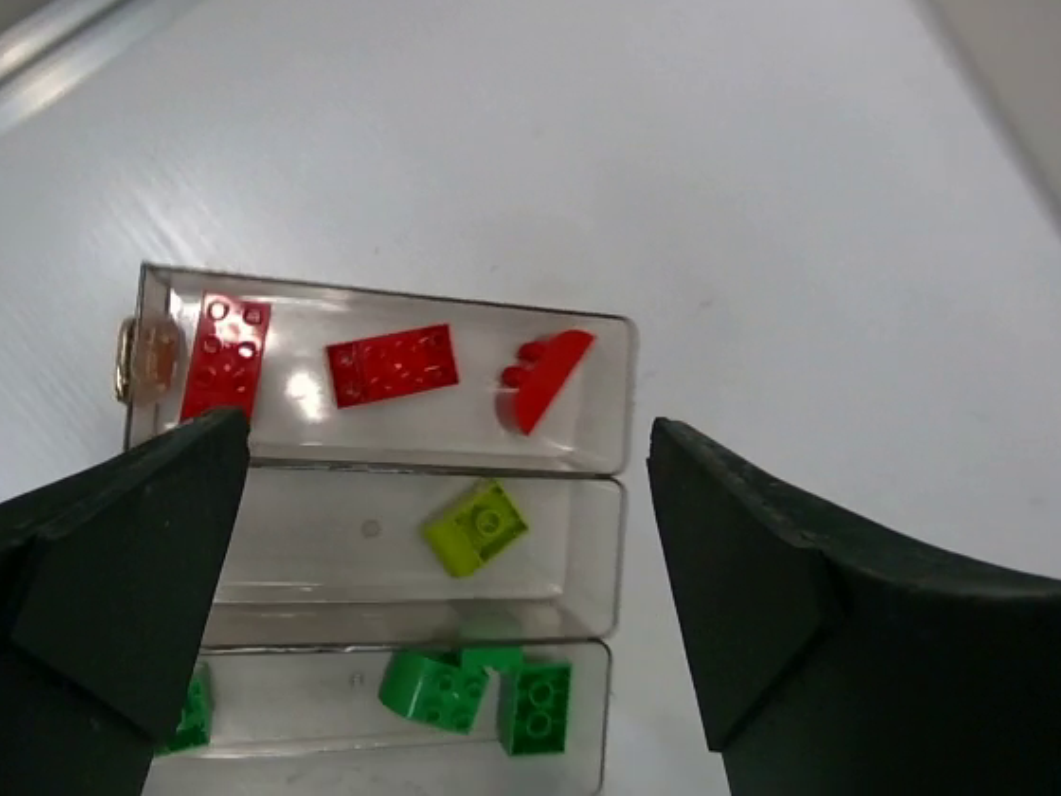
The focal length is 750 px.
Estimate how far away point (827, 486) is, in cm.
47.0
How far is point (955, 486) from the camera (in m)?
0.499
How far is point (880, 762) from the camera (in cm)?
6.8
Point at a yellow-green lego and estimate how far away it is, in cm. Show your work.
Pixel: (476, 524)
Endpoints: (436, 557), (513, 501)
Size in the image = sqrt((513 - 436)^2 + (557 - 501)^2) = 95 px
True size: about 4.9 cm
Depth = focal length * true size / size in the image = 750 * 4.9 / 95 = 38.7 cm
